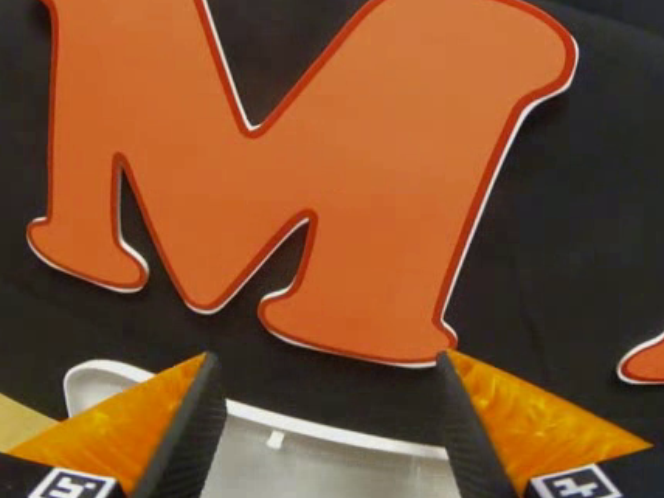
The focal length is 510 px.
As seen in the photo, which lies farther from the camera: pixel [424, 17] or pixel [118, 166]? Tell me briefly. Farther: pixel [118, 166]
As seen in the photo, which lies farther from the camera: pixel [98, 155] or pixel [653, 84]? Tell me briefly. Farther: pixel [98, 155]
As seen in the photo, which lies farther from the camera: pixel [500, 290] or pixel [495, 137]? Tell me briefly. Farther: pixel [500, 290]
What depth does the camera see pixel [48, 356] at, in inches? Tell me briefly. Roughly 16.9 inches from the viewpoint.
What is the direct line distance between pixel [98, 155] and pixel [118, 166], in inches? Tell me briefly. Around 0.7 inches.
